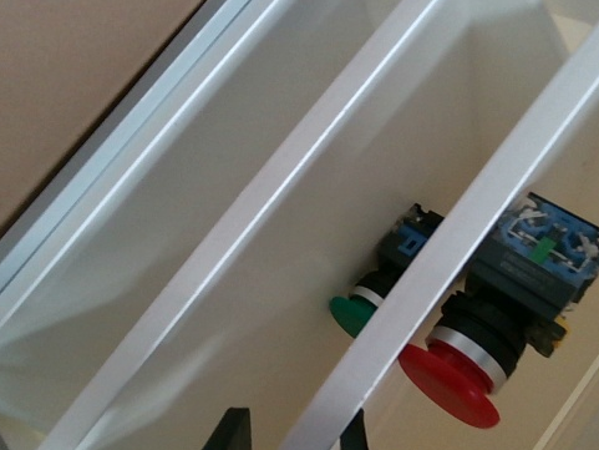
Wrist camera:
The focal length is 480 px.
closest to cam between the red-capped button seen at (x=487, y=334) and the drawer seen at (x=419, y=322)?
The drawer
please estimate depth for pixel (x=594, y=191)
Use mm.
226 mm
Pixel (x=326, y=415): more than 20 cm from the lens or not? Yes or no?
No
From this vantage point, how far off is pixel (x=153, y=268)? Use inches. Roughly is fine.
9 in
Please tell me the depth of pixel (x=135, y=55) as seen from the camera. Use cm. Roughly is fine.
21 cm
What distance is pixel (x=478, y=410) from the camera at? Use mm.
155 mm
